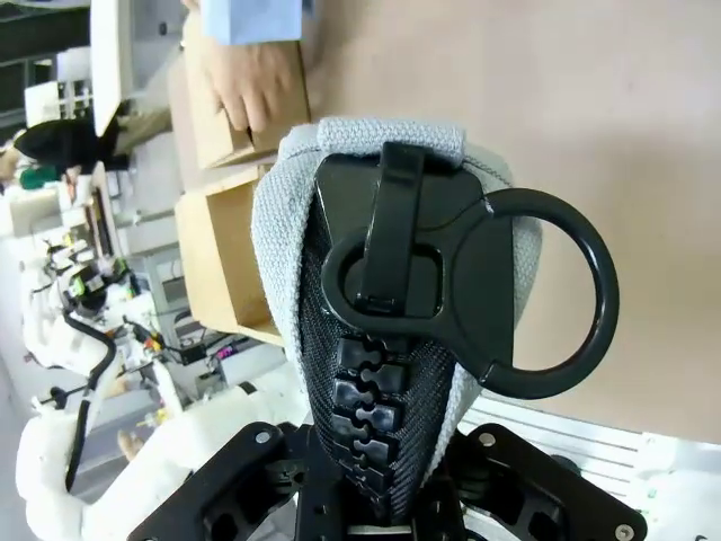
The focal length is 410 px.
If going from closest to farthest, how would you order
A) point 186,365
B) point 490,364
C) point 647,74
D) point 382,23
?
point 490,364
point 647,74
point 382,23
point 186,365

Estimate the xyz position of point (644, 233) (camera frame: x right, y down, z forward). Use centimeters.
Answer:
(21.9, -3.5, 26.2)

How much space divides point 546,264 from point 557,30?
19.9 centimetres

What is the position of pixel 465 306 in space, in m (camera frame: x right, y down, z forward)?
(0.020, 0.005, 0.078)

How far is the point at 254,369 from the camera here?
8.077 feet

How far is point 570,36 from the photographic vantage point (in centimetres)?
25.3

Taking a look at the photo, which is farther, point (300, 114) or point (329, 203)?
point (300, 114)

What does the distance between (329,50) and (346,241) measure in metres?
0.45

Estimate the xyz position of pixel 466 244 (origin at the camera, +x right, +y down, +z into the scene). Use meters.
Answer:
(0.021, -0.007, 0.080)

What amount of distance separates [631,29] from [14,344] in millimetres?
6194

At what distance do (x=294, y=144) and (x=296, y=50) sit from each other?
1.529 feet

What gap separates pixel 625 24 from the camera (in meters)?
0.22

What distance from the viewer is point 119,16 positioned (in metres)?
1.17

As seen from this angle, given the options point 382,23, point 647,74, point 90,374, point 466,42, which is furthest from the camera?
point 90,374

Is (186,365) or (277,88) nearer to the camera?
(277,88)

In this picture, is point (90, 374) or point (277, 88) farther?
point (90, 374)

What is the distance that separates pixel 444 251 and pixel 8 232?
19.961 feet

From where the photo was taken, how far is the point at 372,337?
0.08 m

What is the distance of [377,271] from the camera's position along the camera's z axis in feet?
0.25

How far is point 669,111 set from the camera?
218 mm

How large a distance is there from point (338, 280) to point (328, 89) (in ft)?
1.48

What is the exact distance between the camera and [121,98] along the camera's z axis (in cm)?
126.1

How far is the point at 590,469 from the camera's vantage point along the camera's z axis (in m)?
0.49
